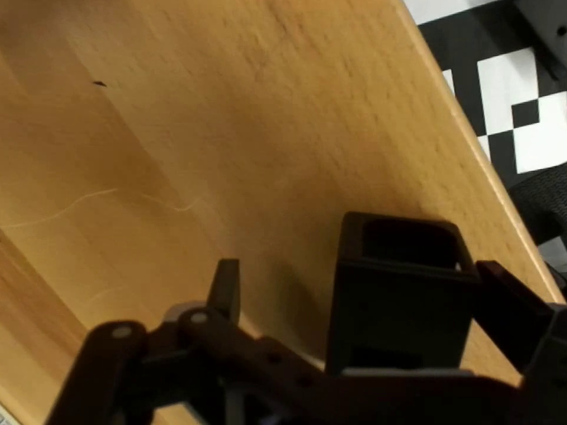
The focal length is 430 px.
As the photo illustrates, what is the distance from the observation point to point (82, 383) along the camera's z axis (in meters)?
0.088

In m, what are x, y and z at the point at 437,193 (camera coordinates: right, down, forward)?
(0.058, -0.007, 0.166)

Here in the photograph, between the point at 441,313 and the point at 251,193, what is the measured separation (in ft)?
0.276

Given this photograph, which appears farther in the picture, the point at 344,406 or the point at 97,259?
the point at 97,259

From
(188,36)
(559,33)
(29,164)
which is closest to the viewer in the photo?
(188,36)

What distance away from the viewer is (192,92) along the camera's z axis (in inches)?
6.55

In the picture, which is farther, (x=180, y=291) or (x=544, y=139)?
(x=544, y=139)

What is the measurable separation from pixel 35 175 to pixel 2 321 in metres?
0.092

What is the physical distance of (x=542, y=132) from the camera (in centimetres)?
36.6

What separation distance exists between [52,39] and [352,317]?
0.506ft

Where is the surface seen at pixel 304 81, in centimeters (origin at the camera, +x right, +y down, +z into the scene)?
(0.8, -4.8, 15.9)

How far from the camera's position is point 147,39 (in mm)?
162

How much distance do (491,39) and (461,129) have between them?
241 millimetres

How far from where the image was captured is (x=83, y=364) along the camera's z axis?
94mm

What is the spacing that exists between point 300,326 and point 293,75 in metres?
0.110

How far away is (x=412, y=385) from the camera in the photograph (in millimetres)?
93

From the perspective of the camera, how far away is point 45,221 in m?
0.201

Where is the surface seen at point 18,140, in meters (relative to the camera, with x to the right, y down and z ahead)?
(-0.115, -0.031, 0.187)

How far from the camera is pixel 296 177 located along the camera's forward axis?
0.172 metres

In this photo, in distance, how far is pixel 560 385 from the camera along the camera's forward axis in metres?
0.084

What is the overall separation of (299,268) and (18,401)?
0.640ft

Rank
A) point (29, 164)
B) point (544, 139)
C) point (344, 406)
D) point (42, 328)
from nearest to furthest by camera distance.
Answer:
point (344, 406)
point (29, 164)
point (42, 328)
point (544, 139)
